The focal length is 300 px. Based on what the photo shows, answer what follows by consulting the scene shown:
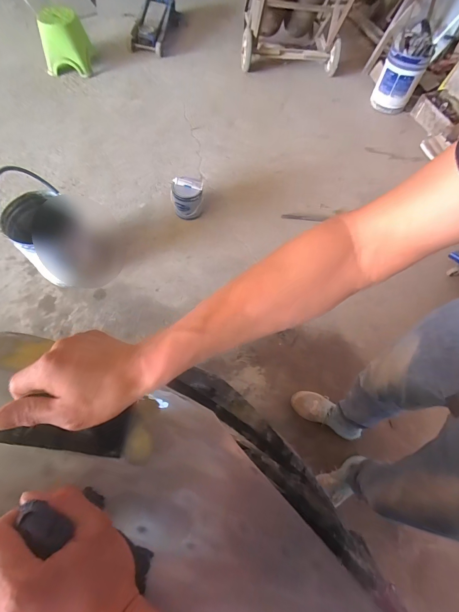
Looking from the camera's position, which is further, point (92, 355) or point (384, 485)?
point (384, 485)

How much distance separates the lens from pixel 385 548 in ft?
3.633

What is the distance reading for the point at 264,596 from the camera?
26.8 cm

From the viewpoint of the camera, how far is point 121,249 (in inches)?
60.48

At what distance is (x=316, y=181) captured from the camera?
1.914 metres

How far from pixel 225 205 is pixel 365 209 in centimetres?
159.4

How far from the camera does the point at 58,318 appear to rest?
1.435m

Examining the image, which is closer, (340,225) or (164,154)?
(340,225)

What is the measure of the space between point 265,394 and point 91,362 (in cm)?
113.1

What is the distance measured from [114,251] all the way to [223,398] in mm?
1114

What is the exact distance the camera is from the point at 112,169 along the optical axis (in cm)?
178.0

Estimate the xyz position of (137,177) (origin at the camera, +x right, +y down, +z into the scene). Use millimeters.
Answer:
(-553, -774, 1812)

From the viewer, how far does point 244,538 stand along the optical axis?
28.8cm

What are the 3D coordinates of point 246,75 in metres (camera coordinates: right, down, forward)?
(0.128, -1.723, 2.251)

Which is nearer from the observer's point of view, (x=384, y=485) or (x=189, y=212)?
(x=384, y=485)

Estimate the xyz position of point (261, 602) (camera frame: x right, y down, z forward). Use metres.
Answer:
(0.028, 0.261, 0.265)

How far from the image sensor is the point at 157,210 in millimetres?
1672

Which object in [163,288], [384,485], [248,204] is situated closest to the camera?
[384,485]

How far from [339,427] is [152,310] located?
3.271 feet

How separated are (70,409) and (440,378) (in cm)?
64.4

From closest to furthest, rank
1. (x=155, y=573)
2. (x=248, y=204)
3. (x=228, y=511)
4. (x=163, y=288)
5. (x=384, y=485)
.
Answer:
(x=155, y=573), (x=228, y=511), (x=384, y=485), (x=163, y=288), (x=248, y=204)

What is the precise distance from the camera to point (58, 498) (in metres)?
0.235

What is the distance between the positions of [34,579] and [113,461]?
11.8cm
